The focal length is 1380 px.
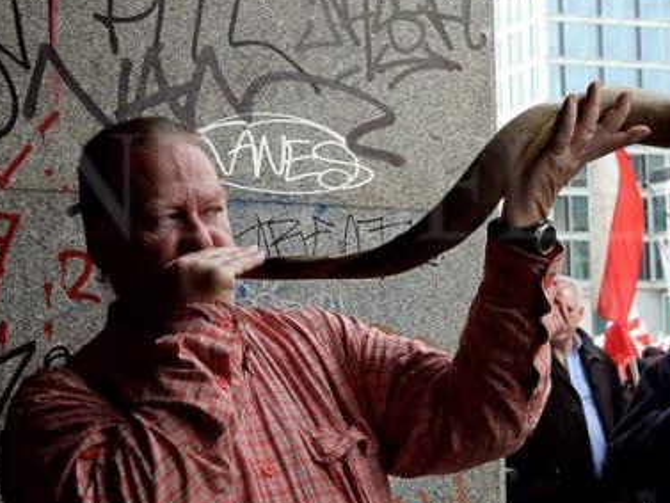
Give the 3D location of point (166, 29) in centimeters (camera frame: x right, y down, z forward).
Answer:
(-50, -66, 417)

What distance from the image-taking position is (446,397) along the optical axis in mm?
2437

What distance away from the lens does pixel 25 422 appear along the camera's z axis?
2.28 metres

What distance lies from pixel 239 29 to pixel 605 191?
8392 mm

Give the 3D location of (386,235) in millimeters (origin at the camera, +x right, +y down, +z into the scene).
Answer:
(163, -50, 4369)

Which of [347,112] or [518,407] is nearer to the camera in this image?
[518,407]

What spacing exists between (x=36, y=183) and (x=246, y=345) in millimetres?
1716

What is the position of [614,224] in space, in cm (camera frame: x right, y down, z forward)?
(250, -24, 1225)

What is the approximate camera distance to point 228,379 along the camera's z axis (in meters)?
2.18

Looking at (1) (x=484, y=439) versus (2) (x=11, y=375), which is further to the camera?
(2) (x=11, y=375)

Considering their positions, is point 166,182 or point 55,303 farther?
point 55,303

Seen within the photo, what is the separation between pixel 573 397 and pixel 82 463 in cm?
426

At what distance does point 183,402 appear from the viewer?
2134 mm

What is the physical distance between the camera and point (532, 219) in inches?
85.8

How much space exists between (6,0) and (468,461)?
7.29 feet

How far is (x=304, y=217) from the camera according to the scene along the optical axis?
168 inches

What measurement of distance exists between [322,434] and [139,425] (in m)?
0.38

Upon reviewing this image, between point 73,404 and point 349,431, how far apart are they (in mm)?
471

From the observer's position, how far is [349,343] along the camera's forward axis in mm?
2600

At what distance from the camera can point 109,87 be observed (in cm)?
411

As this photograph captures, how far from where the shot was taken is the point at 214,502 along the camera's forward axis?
213cm
